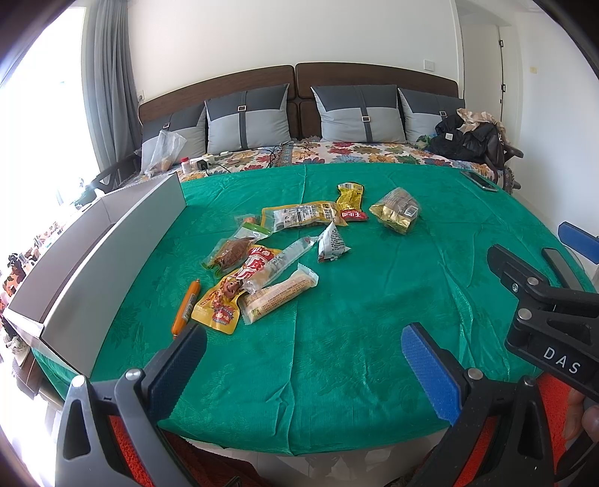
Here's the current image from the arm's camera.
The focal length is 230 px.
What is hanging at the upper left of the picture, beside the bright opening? It is a grey curtain.
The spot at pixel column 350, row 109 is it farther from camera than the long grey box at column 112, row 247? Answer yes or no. yes
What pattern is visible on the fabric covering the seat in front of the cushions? A colourful floral pattern
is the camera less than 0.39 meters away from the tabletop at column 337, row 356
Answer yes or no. yes
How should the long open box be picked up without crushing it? It should be gripped gently by the edge of one wall and lifted slowly, without squeezing the sides hard.
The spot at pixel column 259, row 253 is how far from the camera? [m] 0.334 meters
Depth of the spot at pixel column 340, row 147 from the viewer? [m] 1.199 meters
